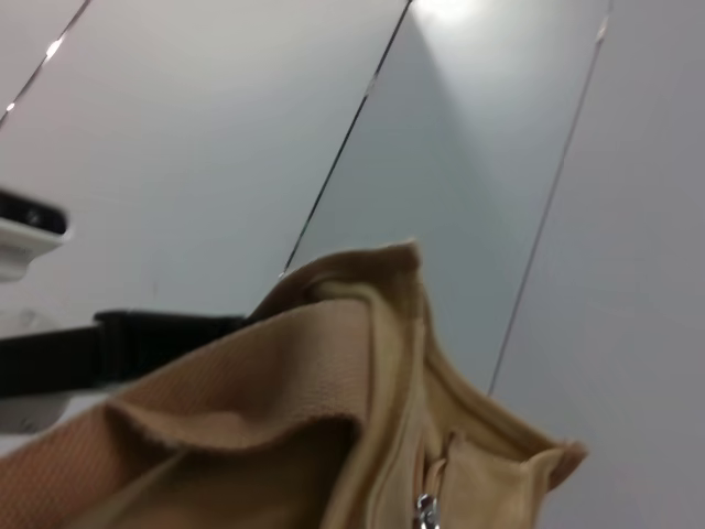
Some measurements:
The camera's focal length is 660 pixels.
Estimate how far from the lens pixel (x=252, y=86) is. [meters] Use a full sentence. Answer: Pixel (x=252, y=86) sits 0.902 meters from the camera.
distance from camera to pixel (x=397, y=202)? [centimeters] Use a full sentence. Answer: Pixel (x=397, y=202) appears at a camera distance of 83.5 centimeters.
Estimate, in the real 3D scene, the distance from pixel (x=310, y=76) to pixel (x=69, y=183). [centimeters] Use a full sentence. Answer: In the real scene, pixel (x=310, y=76) and pixel (x=69, y=183) are separated by 37.2 centimeters, point to point.
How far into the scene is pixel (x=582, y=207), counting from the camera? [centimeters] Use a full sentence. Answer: The camera is separated from pixel (x=582, y=207) by 65.1 centimeters.
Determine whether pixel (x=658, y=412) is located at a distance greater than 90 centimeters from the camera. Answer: nope
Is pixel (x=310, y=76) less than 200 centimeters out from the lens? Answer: yep
